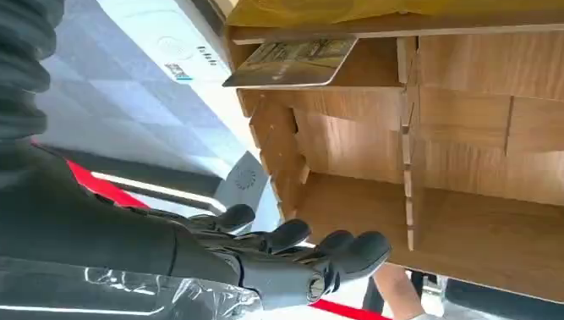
From where this photo was taken, how far away is the card at (293, 63)?

Close to 16.8 centimeters.

From where this photo was taken, how far away is the sensor at (159, 37)?

Close to 29.9 centimeters.

From where this photo was taken, how far away is pixel (150, 124)?

Close to 277.0 centimeters.

From where this photo was taken, how far away is pixel (469, 150)?

Close to 23.0 centimeters.

From where this photo was taken, how far away is the box at (492, 151)?

Close to 22.4 centimeters.

